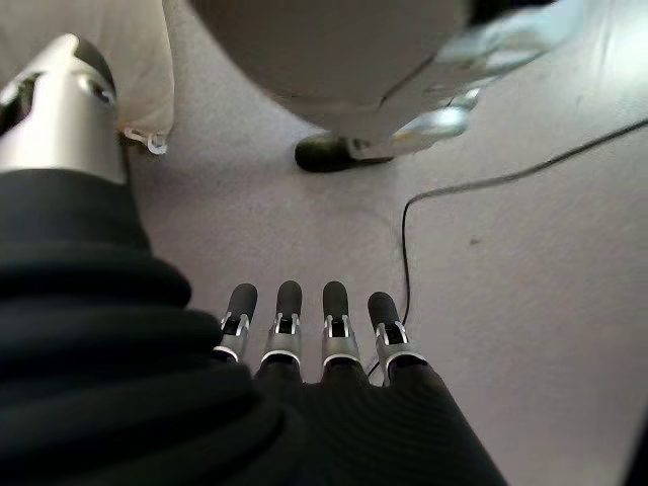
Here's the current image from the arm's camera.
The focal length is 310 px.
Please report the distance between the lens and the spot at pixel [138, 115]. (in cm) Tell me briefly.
I'd estimate 57.2 cm.
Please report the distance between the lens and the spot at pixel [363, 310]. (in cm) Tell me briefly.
I'd estimate 73.4 cm.
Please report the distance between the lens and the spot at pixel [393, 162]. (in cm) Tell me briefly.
I'd estimate 65.8 cm.
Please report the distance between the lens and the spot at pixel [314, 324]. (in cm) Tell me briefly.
I'd estimate 75.0 cm.
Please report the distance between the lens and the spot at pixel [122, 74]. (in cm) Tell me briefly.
I'd estimate 47.1 cm.
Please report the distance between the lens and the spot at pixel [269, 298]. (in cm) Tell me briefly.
I'd estimate 73.8 cm.
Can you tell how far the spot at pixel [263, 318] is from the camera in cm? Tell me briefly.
The camera is 75.0 cm from the spot at pixel [263, 318].
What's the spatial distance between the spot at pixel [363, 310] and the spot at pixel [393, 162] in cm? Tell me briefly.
Approximately 33.9 cm.
